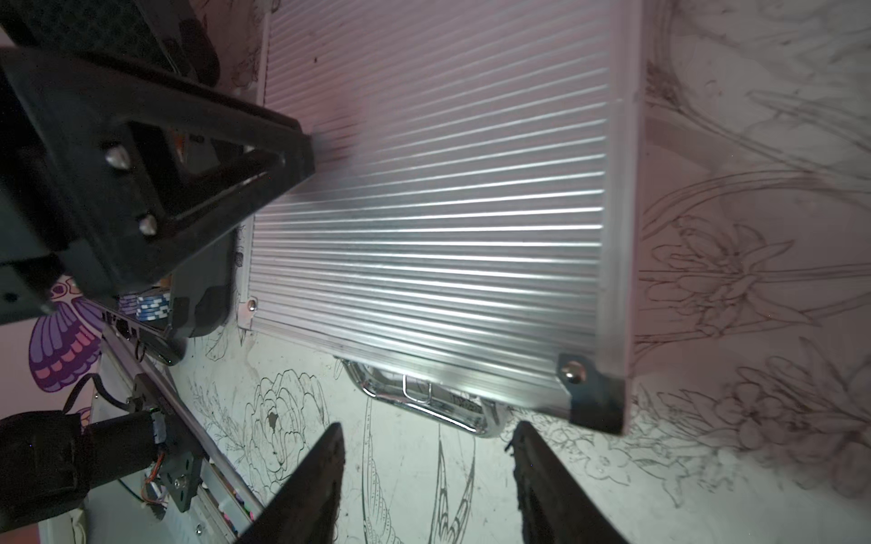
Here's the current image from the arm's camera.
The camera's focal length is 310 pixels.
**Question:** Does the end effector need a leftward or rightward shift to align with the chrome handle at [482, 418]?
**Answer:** right

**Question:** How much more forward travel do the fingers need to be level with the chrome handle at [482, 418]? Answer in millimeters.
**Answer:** 55

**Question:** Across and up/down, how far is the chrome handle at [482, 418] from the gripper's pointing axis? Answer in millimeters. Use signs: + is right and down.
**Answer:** [29, 59]

